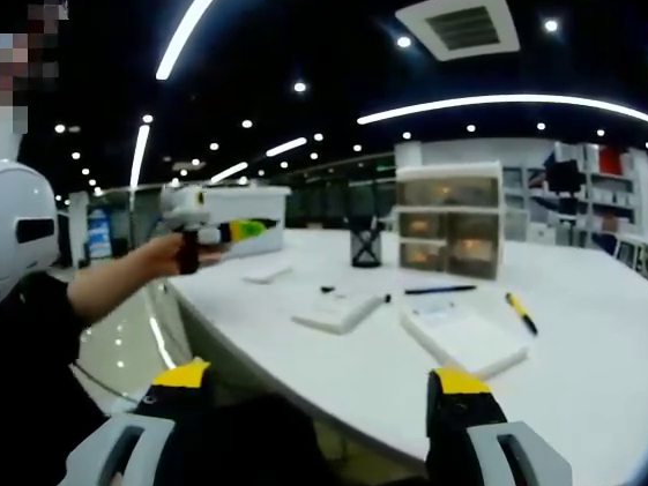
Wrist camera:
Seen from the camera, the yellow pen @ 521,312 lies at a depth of 25 cm.
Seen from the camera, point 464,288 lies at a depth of 38 cm.
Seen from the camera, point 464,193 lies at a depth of 41 cm.
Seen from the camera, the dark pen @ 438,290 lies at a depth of 38 cm.
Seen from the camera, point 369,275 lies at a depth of 52 cm.
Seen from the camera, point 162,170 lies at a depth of 551 cm.
